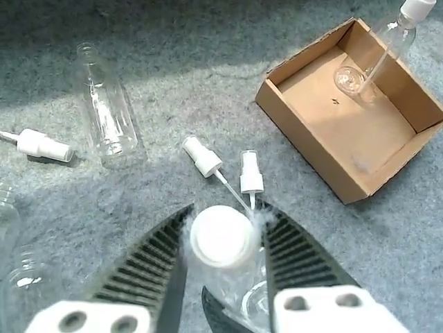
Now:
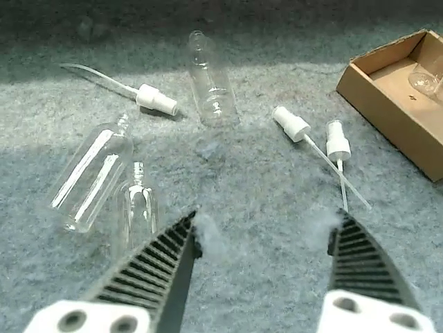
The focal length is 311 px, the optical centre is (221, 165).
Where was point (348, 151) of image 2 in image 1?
[260, 188]
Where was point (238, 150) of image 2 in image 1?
[146, 196]
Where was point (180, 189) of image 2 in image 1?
[83, 254]
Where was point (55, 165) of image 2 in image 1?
out of view
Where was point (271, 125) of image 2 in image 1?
[182, 157]
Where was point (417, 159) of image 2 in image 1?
[331, 182]
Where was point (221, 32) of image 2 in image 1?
[120, 30]
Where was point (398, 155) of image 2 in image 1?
[314, 176]
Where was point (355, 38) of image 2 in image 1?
[281, 23]
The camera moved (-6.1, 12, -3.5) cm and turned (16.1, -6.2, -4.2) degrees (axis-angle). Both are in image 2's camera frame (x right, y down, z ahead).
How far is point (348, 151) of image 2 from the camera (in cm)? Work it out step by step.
Same point in image 1: (260, 188)
Lens distortion: small
Corrected for the turn = (260, 188) rotated by (-16.1, 6.2, 4.2) degrees = (293, 286)
Parallax in y = 286 - 151 = 135 px
Pixels from centre = 286 - 165 = 121 px
Depth = (focal length * move down - pixels from centre * move ahead) / parallax = (311 * 12 - 121 * (-3.5)) / 135 = (3732 - (-423.5)) / 135 = 4155.5 / 135 = 30.8 cm
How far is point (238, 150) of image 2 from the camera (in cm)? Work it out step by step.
Same point in image 1: (146, 196)
Lens distortion: small
Corrected for the turn = (146, 196) rotated by (-16.1, 6.2, 4.2) degrees = (172, 283)
Parallax in y = 283 - 150 = 133 px
Pixels from centre = 283 - 165 = 118 px
Depth = (focal length * move down - pixels from centre * move ahead) / parallax = (311 * 12 - 118 * (-3.5)) / 133 = (3732 - (-413)) / 133 = 4145 / 133 = 31.2 cm
